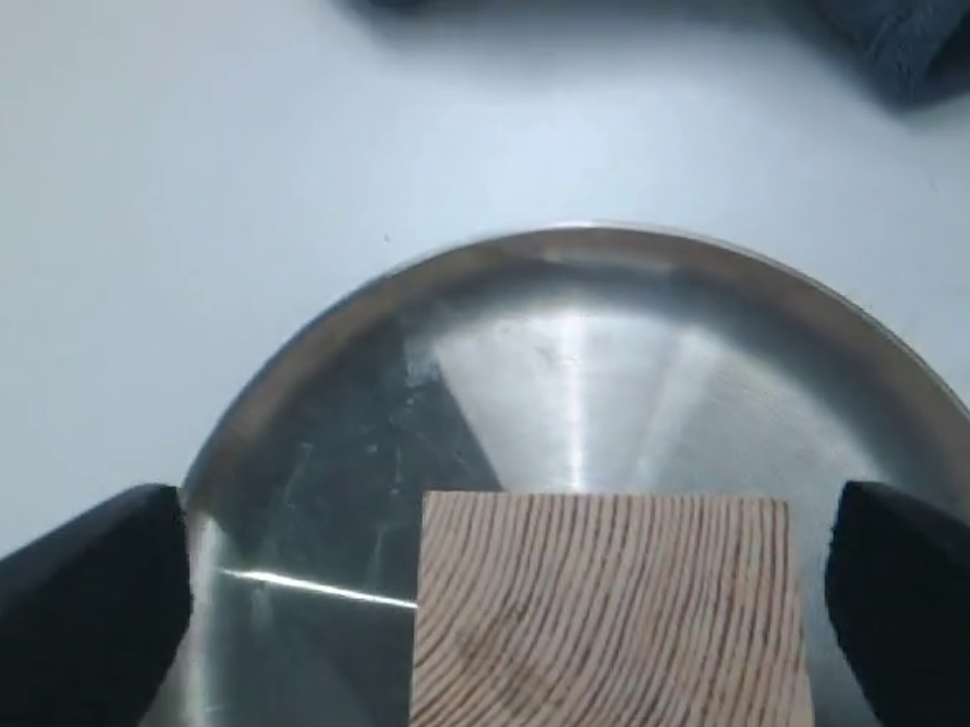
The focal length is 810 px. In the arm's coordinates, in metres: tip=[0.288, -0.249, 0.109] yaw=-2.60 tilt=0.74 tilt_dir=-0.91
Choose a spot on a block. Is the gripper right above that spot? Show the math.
Block: pixel (611, 645)
Where the gripper would land: (535, 604)
Offset right in the picture ≈ 0.015 m
Offset up in the picture ≈ -0.008 m
Picture right, in the arm's axes = (cos(yaw), sin(yaw)) = (cos(-2.60), sin(-2.60)) = (-0.857, -0.516)
Picture up, in the arm's axes = (-sin(yaw), cos(yaw)) = (0.516, -0.857)
Move = offset right × picture right + offset up × picture up = 0.015 × (-0.857, -0.516) + (-0.008) × (0.516, -0.857) = (-0.017, -0.001) m
New position = tip + move = (0.288, -0.249) + (-0.017, -0.001) = (0.271, -0.250) m
Length of the move = √((-0.017)² + (-0.001)²) = 0.017 m
Lined up (within 0.02 m)? 0.017 < 0.02, so yes
